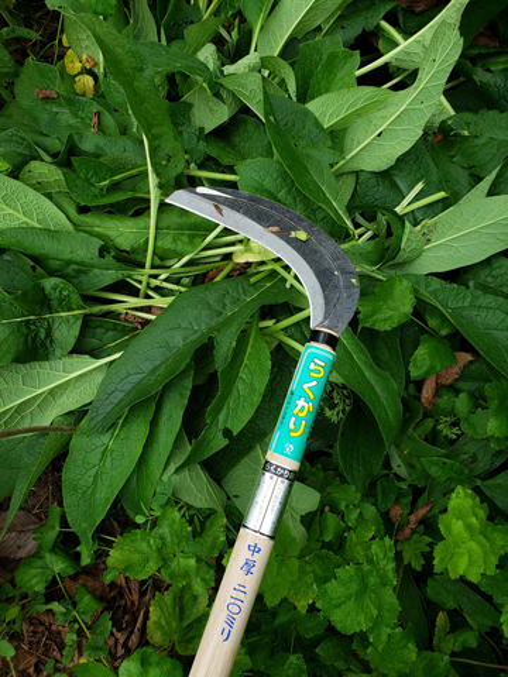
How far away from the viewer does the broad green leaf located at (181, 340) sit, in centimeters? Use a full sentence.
In this image, the depth of the broad green leaf located at (181, 340) is roughly 56.4 cm.
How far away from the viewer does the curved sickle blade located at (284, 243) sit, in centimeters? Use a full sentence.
In this image, the depth of the curved sickle blade located at (284, 243) is roughly 53.4 cm.
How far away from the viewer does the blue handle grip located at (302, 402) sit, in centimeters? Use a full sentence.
In this image, the depth of the blue handle grip located at (302, 402) is roughly 46.2 cm.
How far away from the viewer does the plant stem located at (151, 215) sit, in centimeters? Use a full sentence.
In this image, the depth of the plant stem located at (151, 215) is roughly 62.3 cm.
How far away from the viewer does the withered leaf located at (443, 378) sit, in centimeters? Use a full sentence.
In this image, the depth of the withered leaf located at (443, 378) is roughly 67.3 cm.
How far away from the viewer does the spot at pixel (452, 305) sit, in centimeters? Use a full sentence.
In this image, the depth of the spot at pixel (452, 305) is roughly 63.0 cm.
